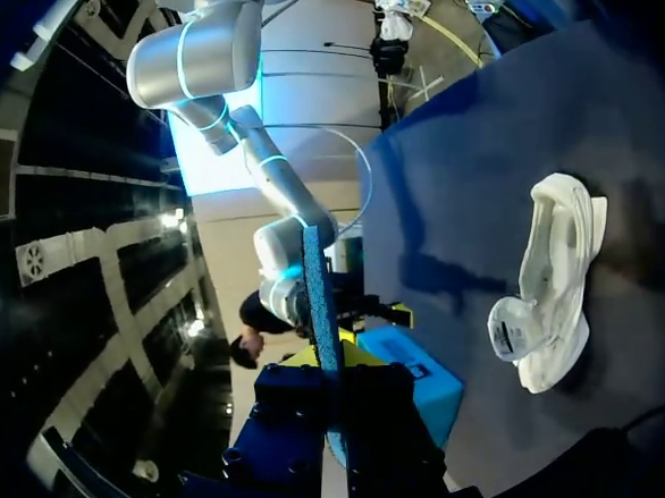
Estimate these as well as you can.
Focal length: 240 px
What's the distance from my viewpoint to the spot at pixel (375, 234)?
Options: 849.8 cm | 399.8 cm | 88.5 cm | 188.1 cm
88.5 cm
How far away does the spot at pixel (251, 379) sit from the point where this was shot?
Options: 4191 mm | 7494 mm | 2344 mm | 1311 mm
2344 mm
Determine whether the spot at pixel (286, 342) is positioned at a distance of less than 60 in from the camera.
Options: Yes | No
No
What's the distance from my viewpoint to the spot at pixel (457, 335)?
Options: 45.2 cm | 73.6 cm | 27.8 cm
45.2 cm
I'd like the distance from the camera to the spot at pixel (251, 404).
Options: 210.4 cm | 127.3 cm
210.4 cm
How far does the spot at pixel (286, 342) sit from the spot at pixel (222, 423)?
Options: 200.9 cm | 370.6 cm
370.6 cm
